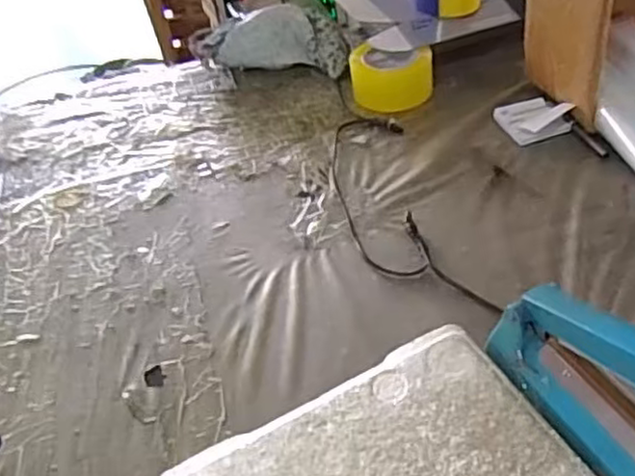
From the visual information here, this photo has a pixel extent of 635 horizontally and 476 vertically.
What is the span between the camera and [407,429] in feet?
1.793

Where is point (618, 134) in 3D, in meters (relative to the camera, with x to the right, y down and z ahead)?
(0.374, -0.129, 0.841)

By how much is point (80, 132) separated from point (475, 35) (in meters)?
0.634

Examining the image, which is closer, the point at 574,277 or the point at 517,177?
the point at 574,277

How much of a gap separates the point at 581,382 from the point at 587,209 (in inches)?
12.46

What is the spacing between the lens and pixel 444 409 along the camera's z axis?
0.555 metres

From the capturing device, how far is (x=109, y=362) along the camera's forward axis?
2.365ft

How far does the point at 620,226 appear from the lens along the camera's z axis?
76.4 cm

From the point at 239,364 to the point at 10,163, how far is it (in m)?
0.515

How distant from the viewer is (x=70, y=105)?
1.115 metres

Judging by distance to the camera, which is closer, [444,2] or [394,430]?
[394,430]

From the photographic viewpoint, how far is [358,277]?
0.763 m

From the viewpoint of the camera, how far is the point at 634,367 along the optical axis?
0.462 meters

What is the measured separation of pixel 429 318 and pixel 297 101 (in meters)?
0.469

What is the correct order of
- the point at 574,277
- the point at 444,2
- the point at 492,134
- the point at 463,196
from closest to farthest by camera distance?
the point at 574,277, the point at 463,196, the point at 492,134, the point at 444,2

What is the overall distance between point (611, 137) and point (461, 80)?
0.277 metres

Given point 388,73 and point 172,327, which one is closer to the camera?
point 172,327

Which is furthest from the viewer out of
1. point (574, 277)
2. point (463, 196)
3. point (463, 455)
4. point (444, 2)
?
point (444, 2)

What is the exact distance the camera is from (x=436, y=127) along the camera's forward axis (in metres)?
0.962

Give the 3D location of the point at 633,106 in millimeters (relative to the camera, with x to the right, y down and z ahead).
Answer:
(402, -168, 859)

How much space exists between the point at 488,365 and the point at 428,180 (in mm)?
349

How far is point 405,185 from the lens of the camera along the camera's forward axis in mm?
876

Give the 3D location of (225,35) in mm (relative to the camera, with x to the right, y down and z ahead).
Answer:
(-141, -317, 1122)
